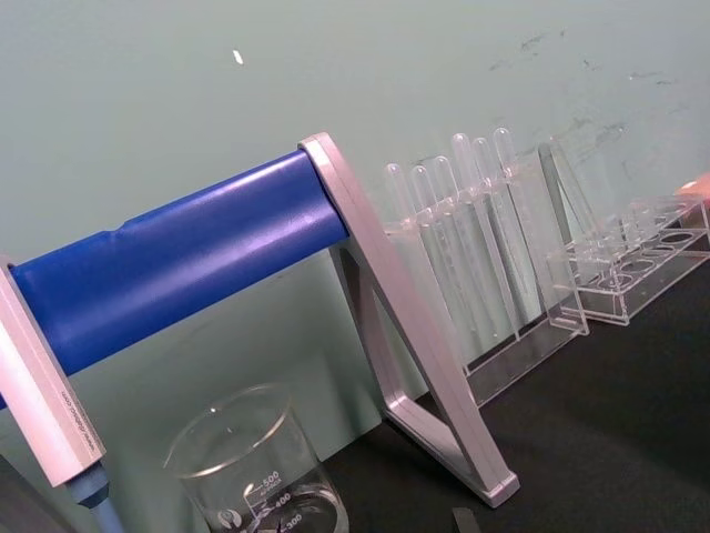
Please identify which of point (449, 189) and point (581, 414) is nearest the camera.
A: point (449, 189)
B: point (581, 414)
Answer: B
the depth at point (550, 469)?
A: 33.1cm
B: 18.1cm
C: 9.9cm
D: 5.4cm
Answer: A
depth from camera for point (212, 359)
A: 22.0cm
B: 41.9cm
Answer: B
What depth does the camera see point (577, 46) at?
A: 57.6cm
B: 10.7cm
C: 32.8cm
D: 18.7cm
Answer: A
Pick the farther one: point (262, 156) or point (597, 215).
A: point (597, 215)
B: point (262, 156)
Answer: A
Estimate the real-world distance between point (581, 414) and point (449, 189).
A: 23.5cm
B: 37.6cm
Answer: A
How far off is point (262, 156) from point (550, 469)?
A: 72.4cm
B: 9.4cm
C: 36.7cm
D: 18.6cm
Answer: C
